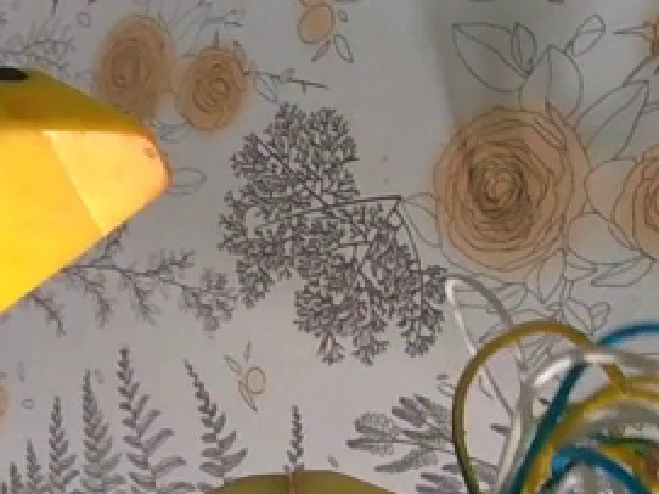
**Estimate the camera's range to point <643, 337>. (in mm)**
206 millimetres

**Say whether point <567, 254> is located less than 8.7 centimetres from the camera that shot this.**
No

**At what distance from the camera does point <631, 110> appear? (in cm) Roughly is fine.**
21 centimetres

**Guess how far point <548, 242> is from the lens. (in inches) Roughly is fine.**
9 inches

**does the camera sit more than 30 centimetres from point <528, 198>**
No

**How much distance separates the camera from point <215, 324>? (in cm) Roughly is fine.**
28 centimetres

